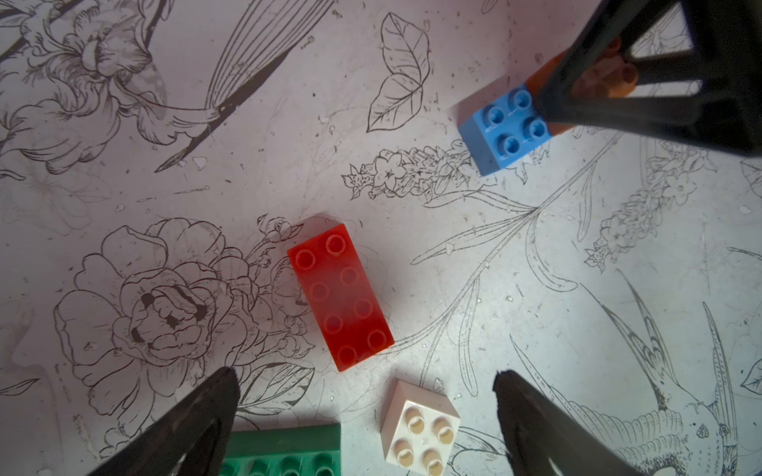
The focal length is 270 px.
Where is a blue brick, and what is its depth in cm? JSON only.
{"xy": [506, 129], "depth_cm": 13.9}
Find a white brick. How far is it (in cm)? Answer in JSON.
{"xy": [422, 422], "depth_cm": 13.7}
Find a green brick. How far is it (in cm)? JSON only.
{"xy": [295, 452], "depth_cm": 13.6}
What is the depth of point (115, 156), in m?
0.145
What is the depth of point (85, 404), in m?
0.144
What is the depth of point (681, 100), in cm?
8.9
